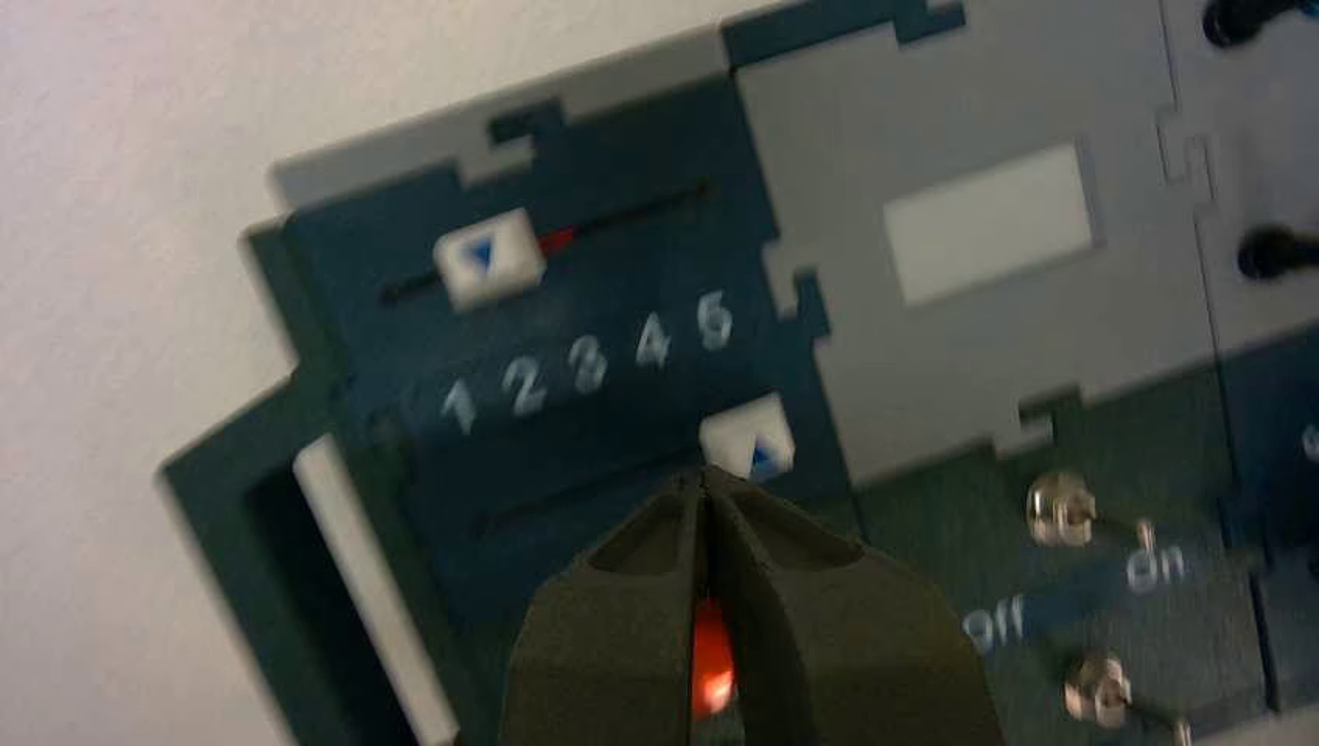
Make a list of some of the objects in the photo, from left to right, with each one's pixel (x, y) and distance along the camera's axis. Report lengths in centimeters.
metal toggle switch: [1061, 510]; 16.7 cm
metal toggle switch: [1097, 689]; 17.7 cm

